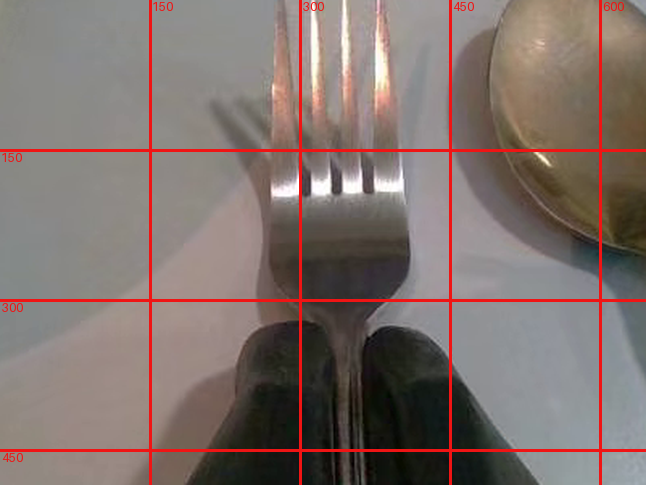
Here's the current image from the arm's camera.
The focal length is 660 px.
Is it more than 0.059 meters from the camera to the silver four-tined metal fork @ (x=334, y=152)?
yes
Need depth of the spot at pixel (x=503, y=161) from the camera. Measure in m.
about 0.133 meters
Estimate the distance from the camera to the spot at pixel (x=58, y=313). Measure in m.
about 0.117 meters
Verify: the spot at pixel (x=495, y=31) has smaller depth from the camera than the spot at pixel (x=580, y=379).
no
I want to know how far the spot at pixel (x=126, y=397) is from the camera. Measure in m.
about 0.108 meters
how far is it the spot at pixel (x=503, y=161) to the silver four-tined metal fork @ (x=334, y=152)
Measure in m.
about 0.035 meters
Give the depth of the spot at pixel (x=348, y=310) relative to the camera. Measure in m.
about 0.108 meters
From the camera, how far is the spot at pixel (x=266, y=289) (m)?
about 0.118 meters
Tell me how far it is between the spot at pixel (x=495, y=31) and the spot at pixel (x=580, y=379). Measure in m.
about 0.077 meters
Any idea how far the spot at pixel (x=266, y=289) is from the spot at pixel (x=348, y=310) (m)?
about 0.018 meters
